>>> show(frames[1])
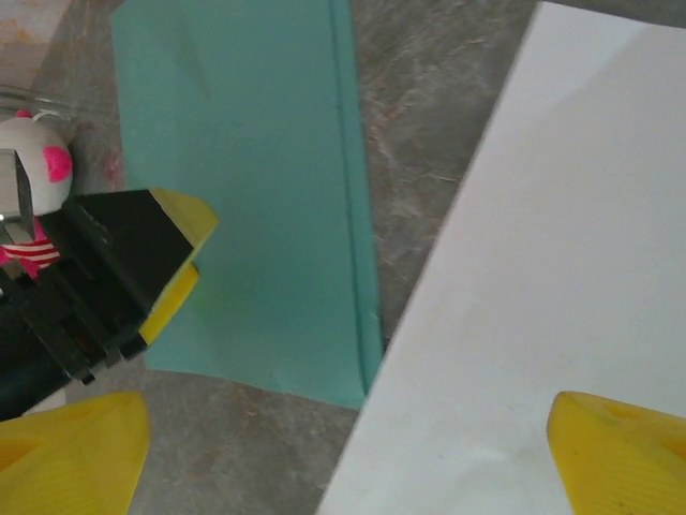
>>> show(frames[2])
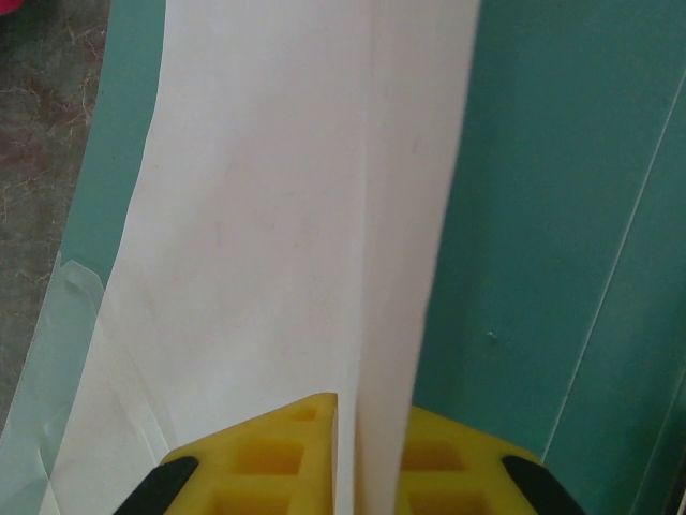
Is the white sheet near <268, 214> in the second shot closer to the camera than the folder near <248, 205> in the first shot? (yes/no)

yes

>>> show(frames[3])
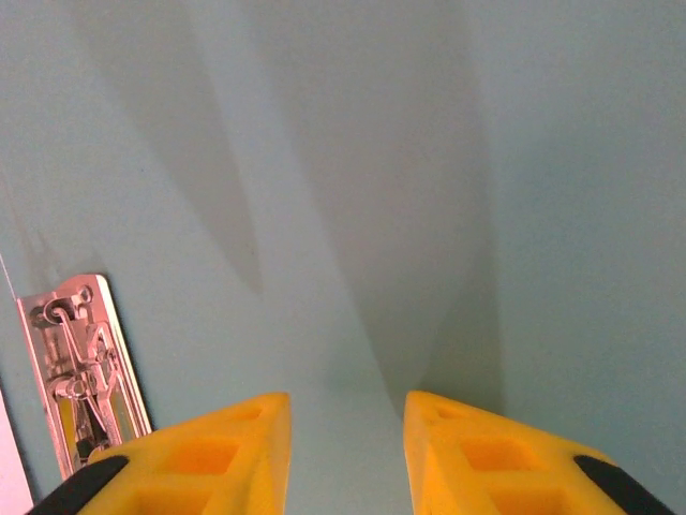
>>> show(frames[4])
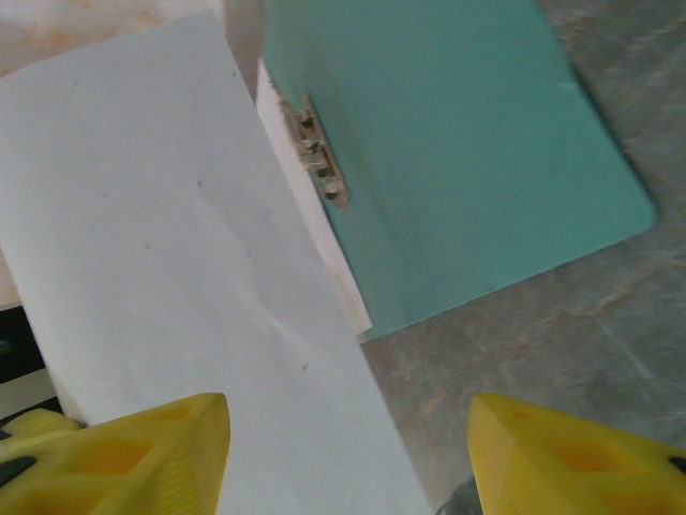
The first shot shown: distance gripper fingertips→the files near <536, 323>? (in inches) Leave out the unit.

3.8

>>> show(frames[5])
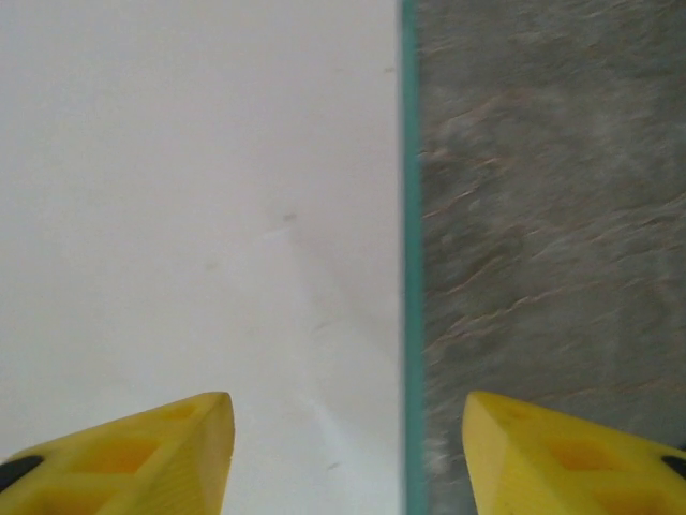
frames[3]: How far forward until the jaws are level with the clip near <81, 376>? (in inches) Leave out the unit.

1.3

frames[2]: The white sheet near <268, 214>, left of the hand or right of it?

left

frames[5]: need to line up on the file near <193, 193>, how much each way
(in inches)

2.2 to the left, 1.0 up

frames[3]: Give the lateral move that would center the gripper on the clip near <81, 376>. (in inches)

3.3 to the left

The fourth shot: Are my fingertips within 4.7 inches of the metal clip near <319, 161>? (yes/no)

no

